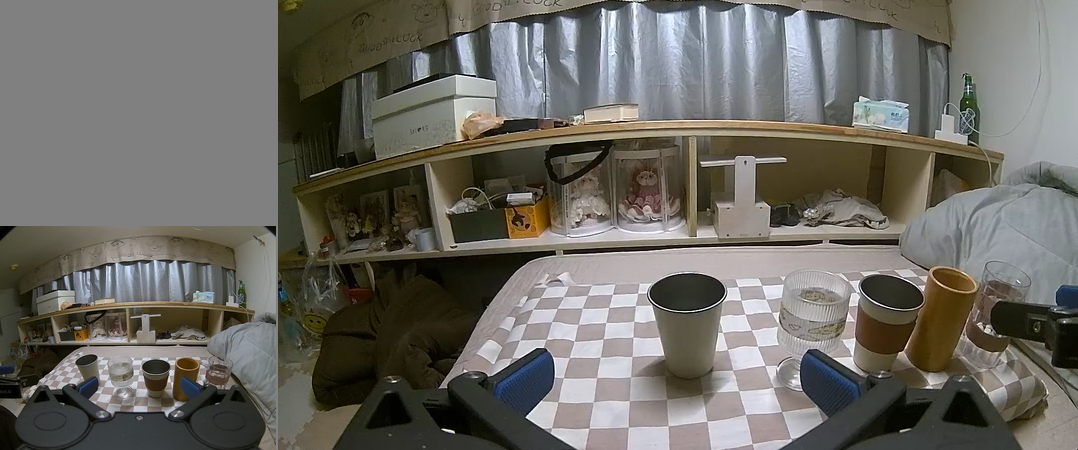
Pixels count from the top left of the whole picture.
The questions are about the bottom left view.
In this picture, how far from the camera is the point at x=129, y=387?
Approximately 42.3cm

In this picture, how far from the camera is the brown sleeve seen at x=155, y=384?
Approximately 34.3cm

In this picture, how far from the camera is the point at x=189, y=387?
Approximately 10.8cm

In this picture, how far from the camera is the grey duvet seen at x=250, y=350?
Approximately 43.4cm

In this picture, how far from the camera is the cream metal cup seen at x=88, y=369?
Approximately 38.7cm

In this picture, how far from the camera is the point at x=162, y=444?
Approximately 3.7cm

